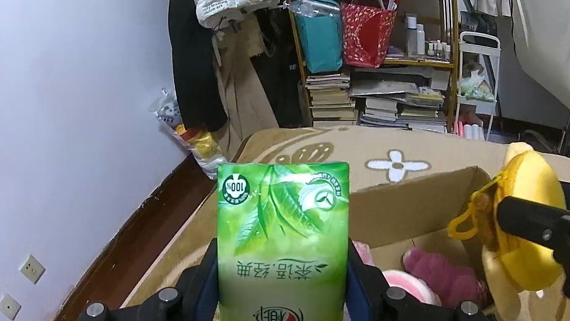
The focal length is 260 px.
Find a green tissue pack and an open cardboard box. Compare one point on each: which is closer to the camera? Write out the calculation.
Green tissue pack: at (283, 248), depth ≈ 9.4 cm
Open cardboard box: at (415, 206), depth ≈ 25.8 cm
Compare the depths: 9.4 < 25.8
Answer: green tissue pack
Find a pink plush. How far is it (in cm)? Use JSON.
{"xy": [440, 273], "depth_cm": 21.7}
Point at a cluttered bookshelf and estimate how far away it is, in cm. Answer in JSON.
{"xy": [377, 51], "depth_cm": 85.5}
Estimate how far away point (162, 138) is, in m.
1.13
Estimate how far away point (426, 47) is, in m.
0.91
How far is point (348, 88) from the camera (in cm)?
106.3
